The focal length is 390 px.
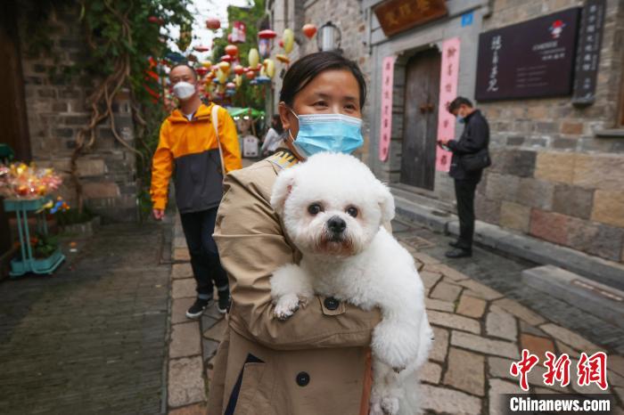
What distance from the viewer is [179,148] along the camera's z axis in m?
3.58

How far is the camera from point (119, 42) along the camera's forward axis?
6797 mm

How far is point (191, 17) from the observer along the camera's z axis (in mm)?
7355

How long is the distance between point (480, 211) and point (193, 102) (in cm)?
502

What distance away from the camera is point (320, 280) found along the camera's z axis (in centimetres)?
125

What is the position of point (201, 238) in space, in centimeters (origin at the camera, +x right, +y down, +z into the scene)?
(-100, 28, 357)

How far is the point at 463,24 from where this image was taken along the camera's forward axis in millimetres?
6738

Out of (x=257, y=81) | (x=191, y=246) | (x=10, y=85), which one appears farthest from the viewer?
(x=257, y=81)

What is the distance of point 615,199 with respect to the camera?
4570 millimetres

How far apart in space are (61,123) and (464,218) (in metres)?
6.85

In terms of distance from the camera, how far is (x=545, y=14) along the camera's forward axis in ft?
17.4

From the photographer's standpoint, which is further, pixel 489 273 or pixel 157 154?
pixel 489 273

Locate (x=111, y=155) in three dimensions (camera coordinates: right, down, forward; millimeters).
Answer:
(-3690, -961, 7254)

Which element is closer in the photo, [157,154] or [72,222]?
[157,154]

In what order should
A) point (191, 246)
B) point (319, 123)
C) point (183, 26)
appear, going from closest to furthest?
1. point (319, 123)
2. point (191, 246)
3. point (183, 26)

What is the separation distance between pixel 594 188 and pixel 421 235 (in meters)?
2.55

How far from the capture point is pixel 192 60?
959 cm

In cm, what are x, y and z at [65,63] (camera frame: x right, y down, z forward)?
(-424, -248, 677)

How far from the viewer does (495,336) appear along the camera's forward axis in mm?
3475

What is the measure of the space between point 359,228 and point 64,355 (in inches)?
123

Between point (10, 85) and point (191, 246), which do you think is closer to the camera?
point (191, 246)

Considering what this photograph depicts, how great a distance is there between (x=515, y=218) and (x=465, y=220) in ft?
3.49

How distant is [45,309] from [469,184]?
5217 mm
